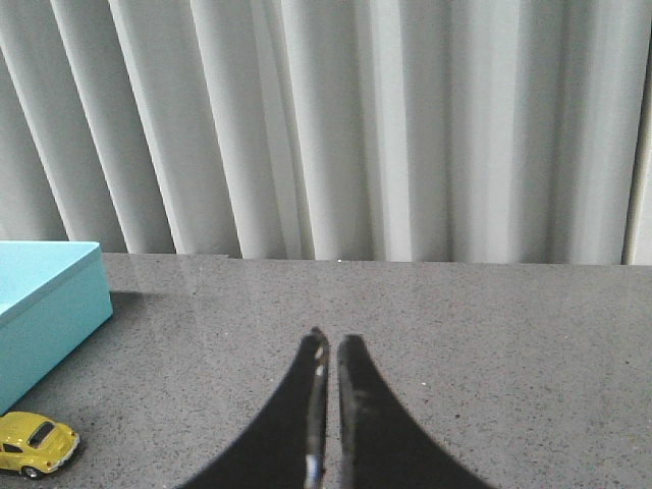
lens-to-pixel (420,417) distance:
45 centimeters.
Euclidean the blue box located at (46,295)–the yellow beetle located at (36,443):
18 centimeters.
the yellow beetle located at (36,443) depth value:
44 centimeters.
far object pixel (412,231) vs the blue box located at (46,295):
Pixel (412,231).
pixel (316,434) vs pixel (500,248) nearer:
Pixel (316,434).
